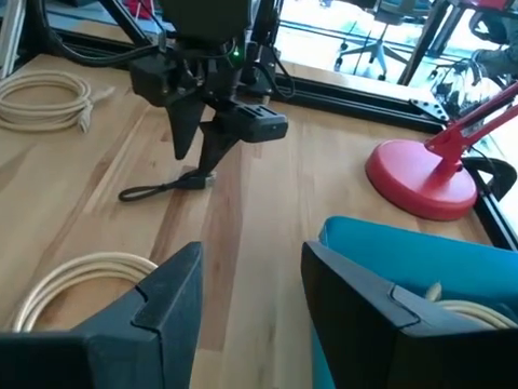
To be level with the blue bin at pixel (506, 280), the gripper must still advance 8.2 in.
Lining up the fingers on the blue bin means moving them 11.0 in right and 6.0 in down.
